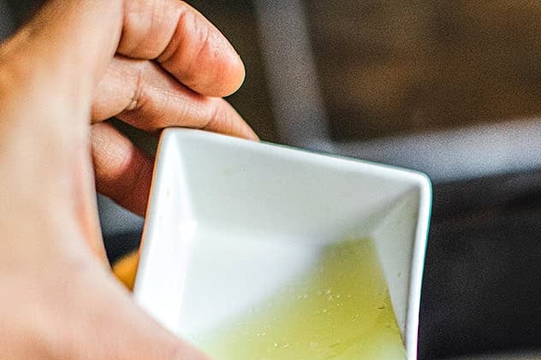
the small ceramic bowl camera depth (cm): 49
